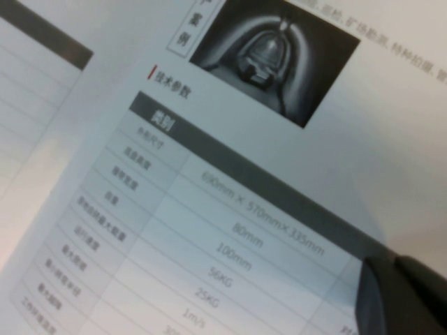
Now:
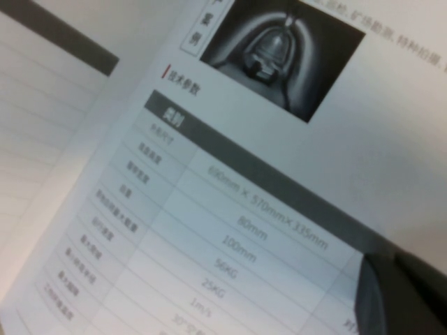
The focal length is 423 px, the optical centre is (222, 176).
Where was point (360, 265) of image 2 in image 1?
moved
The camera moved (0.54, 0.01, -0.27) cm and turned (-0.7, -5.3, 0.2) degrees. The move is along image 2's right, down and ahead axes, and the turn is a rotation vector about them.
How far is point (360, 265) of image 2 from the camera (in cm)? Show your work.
Match in image 1: it moved, so can't triangulate
Estimated depth ≈ 12.0 cm
